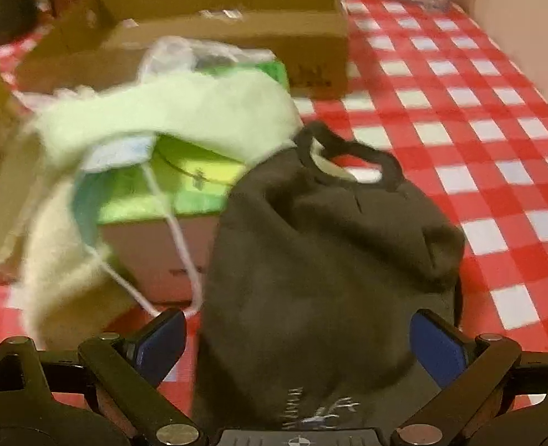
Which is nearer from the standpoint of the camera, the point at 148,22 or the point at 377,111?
the point at 377,111

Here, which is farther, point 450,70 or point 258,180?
point 450,70

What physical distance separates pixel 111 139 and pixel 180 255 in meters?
0.066

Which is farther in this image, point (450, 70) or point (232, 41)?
point (450, 70)

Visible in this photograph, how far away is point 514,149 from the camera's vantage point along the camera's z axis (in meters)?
0.312

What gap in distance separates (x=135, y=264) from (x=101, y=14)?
45.5 centimetres

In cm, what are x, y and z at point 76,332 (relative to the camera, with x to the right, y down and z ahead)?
(-10.9, 6.0, 20.5)

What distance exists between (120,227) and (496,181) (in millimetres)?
267

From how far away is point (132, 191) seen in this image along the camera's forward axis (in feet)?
0.615

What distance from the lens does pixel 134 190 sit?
0.188 meters

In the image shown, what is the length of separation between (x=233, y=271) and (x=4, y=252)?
166 mm

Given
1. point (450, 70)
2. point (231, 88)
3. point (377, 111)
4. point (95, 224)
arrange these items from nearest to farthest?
point (95, 224)
point (231, 88)
point (377, 111)
point (450, 70)

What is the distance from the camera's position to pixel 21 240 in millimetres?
218

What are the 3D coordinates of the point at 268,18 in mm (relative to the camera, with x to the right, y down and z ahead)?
(-9, -259, 483)

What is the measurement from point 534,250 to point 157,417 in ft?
0.890

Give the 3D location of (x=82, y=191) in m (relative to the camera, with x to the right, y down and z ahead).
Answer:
(-0.091, -0.015, 0.183)

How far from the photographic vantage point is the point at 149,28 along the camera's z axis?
1.632 feet

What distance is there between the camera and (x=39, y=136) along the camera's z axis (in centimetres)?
21.4

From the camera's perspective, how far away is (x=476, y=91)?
0.367 m

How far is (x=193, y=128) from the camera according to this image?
0.187 m

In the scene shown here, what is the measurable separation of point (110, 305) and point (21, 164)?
10.1 centimetres

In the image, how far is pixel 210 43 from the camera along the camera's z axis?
11.42 inches

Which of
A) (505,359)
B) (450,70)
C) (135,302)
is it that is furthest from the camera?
(450,70)
